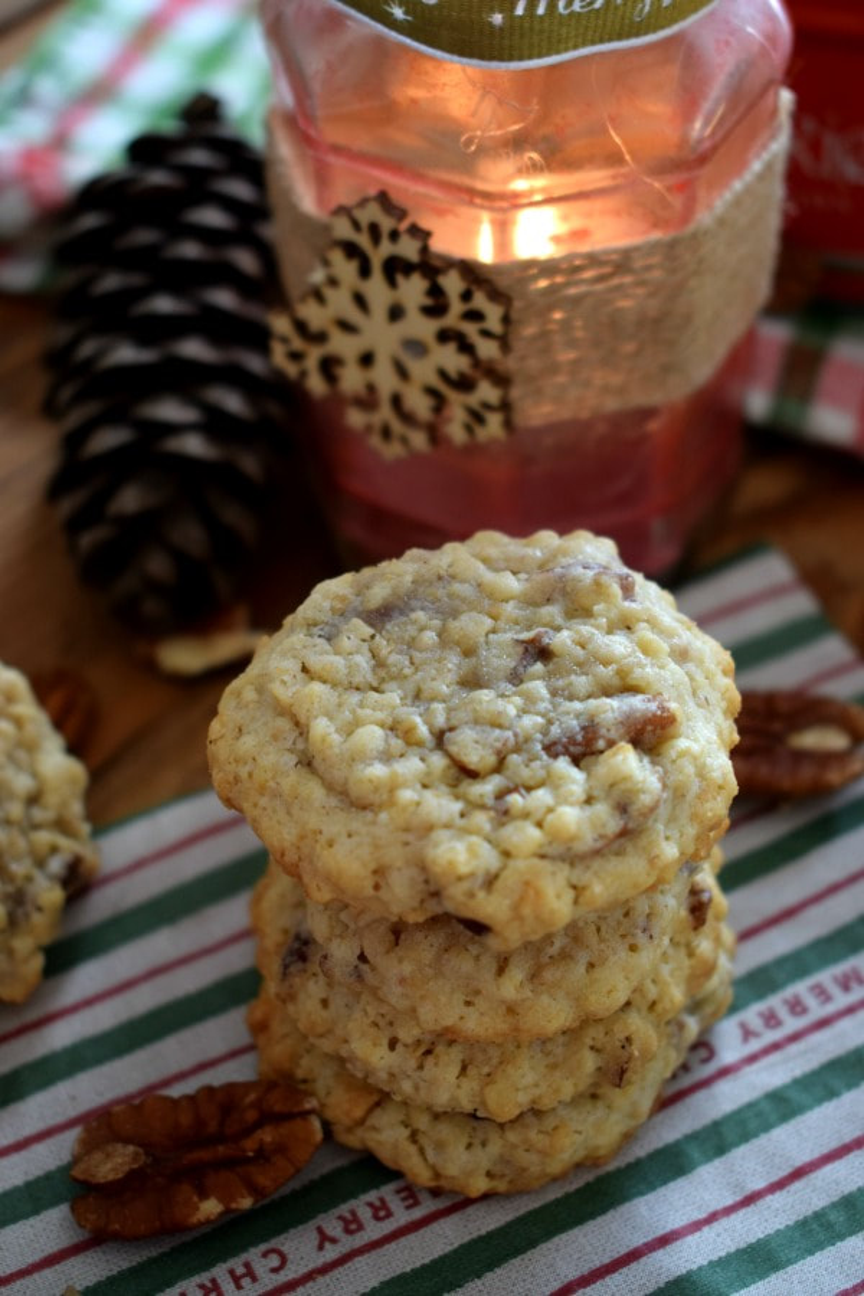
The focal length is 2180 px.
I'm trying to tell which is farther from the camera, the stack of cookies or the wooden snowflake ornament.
The wooden snowflake ornament.
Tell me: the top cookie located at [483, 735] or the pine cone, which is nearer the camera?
The top cookie.
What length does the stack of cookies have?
8.9 cm.
